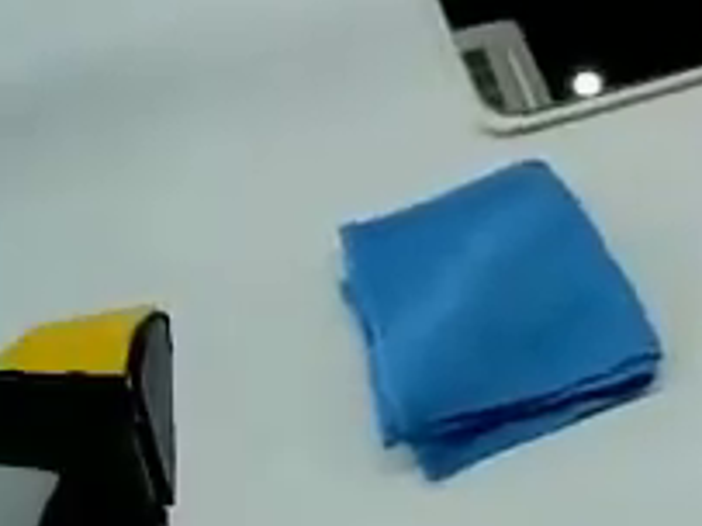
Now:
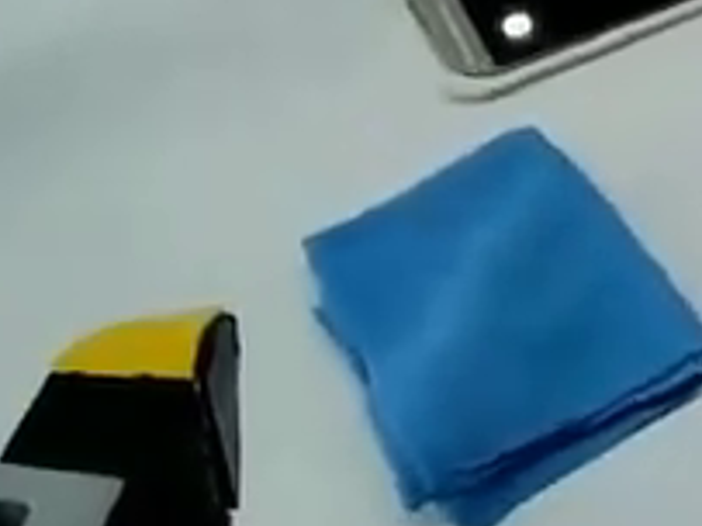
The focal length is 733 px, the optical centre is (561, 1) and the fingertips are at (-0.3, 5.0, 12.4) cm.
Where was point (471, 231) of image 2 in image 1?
[475, 238]
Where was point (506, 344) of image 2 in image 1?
[484, 330]
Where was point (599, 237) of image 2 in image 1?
[581, 255]
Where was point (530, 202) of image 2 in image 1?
[529, 221]
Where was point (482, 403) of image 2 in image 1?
[455, 371]
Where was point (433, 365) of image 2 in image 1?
[426, 336]
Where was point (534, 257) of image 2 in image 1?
[522, 265]
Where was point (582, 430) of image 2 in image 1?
[537, 407]
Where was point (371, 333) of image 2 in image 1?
[382, 306]
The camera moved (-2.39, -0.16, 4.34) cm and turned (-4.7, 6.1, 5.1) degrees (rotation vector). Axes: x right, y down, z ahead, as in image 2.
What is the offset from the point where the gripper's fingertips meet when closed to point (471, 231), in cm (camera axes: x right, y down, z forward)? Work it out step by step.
In image 1: (475, 238)
Lens distortion: small
With the camera's turn undone = (475, 238) rotated by (4.7, -6.1, -5.1) degrees = (416, 187)
Disparity in x = 416 - 471 = -55 px
Pixels from centre = 416 - 561 = -145 px
Depth = (focal length × move right - pixels from centre × move ahead) / disparity = (733 × (-2.39) - (-145) × 4.34) / (-55) = (-1751.87 - (-629.3)) / (-55) = -1122.57 / (-55) = 20.4 cm
Right of the camera ≈ -2.6 cm
Down from the camera ≈ 6.7 cm
From the fingertips = (right, down, depth) - fingertips = (-2.6, 6.7, 20.4) - (-0.3, 5.0, 12.4) = (-2.3, 1.7, 8.0) cm
Is that point where the fingertips would close? no
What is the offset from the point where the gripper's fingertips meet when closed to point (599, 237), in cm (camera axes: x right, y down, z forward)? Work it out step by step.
In image 1: (581, 255)
Lens distortion: small
With the camera's turn undone = (581, 255) rotated by (4.7, -6.1, -5.1) degrees = (523, 190)
Disparity in x = 523 - 599 = -76 px
Pixels from centre = 523 - 561 = -38 px
Depth = (focal length × move right - pixels from centre × move ahead) / disparity = (733 × (-2.39) - (-38) × 4.34) / (-76) = (-1751.87 - (-164.92)) / (-76) = -1586.95 / (-76) = 20.9 cm
Right of the camera ≈ 1.1 cm
Down from the camera ≈ 6.9 cm
From the fingertips = (right, down, depth) - fingertips = (1.1, 6.9, 20.9) - (-0.3, 5.0, 12.4) = (1.4, 1.9, 8.5) cm
Is that point where the fingertips would close? no
